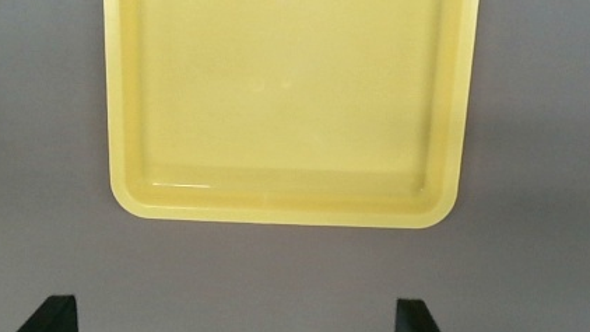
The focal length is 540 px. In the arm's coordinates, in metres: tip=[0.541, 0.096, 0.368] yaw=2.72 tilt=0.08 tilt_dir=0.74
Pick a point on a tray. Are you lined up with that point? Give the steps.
Tray: at (290, 76)
Where the gripper would land: (276, 103)
Offset right in the image: about 0.014 m
Offset up in the image: about 0.026 m
Image right, in the arm's axes = (cos(yaw), sin(yaw)) = (cos(2.72), sin(2.72)) = (-0.912, 0.409)
Image up, in the arm's axes = (-sin(yaw), cos(yaw)) = (-0.409, -0.912)
Move = offset right * image right + offset up * image up = 0.014 * (-0.912, 0.409) + 0.026 * (-0.409, -0.912) = (-0.023, -0.018) m
Goal = tip + move = (0.541, 0.096) + (-0.023, -0.018) = (0.518, 0.078) m
Length of the move = sqrt((-0.023)^2 + (-0.018)^2) = 0.029 m
Lined up (within 0.02 m)? 0.029 >= 0.02, so no
